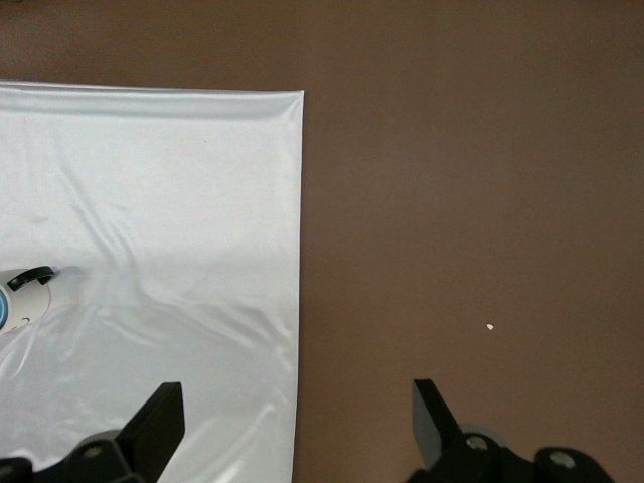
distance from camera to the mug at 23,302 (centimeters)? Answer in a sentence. The camera is separated from the mug at 23,302 by 55.5cm.
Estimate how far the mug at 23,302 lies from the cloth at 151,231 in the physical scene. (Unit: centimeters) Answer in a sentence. Between the cloth at 151,231 and the mug at 23,302, the distance is 19.9cm.
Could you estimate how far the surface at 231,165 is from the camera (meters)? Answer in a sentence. The camera sees the surface at 231,165 at a depth of 0.601m.
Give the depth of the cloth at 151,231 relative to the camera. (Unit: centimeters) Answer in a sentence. In this image, the depth of the cloth at 151,231 is roughly 60.9cm.
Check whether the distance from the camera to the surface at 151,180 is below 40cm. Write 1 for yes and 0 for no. 0
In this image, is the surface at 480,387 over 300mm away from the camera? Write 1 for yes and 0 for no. 1
